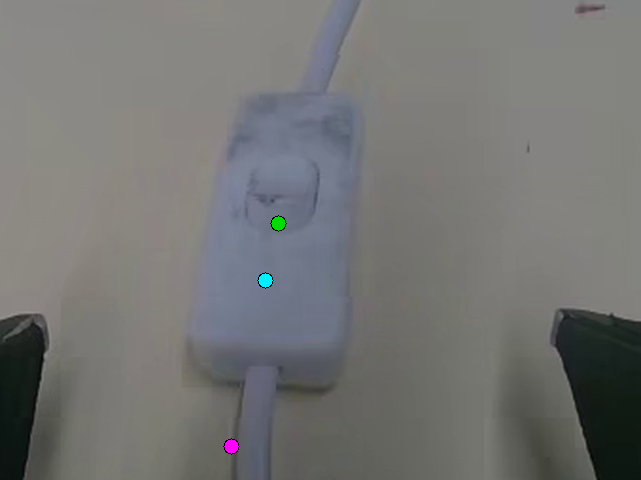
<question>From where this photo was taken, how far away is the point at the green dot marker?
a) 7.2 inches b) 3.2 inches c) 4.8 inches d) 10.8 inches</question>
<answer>c</answer>
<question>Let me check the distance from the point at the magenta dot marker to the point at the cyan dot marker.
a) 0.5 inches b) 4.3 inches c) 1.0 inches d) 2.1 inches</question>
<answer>c</answer>
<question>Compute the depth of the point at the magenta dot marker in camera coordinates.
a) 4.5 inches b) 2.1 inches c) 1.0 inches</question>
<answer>a</answer>
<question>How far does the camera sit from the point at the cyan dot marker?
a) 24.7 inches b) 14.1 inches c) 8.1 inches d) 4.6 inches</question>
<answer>d</answer>
